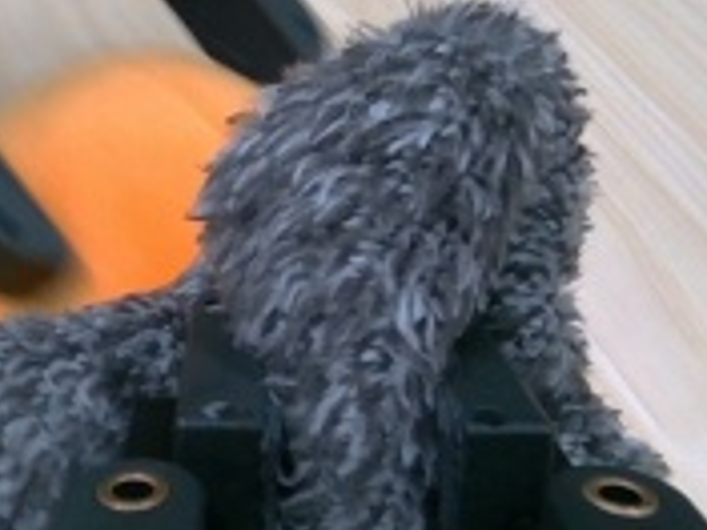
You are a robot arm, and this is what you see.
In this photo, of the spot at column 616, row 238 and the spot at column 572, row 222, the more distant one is the spot at column 616, row 238.
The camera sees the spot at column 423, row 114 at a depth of 81 mm.
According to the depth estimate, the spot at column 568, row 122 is 91 mm from the camera.
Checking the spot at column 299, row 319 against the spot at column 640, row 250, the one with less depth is the spot at column 299, row 319.
